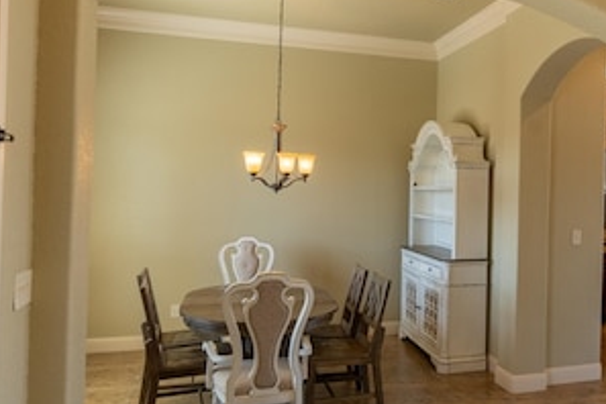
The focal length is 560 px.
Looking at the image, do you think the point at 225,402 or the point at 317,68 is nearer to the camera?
the point at 225,402

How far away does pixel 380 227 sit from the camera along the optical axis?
6.06 metres

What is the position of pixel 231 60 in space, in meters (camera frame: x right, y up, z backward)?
(-0.65, 1.43, -5.85)

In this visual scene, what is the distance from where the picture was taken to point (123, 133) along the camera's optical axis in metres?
5.77

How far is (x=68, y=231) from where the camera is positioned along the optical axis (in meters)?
2.31

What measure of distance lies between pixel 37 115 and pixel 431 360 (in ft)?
13.0

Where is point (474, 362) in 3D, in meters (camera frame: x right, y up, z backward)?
(1.53, -1.41, -4.79)

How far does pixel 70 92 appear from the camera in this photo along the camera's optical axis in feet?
7.48

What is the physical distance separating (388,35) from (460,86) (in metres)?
0.94

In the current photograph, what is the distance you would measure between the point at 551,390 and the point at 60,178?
386 centimetres

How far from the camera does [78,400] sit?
2.47 m

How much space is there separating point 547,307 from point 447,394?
1.08 metres

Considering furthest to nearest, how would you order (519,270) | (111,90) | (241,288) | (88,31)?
(111,90) > (519,270) > (241,288) > (88,31)

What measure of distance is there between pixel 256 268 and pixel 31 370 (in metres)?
2.56

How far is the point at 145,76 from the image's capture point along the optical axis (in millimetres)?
5767

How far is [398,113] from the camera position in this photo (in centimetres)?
606

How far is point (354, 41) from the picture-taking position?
590cm

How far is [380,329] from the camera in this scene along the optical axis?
384 centimetres

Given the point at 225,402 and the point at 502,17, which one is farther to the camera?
the point at 502,17

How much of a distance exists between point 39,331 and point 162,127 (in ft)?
12.2

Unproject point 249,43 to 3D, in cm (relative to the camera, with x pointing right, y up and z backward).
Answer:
(-48, 161, -586)

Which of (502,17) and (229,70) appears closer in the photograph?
(502,17)

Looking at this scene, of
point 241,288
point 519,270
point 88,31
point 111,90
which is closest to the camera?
point 88,31
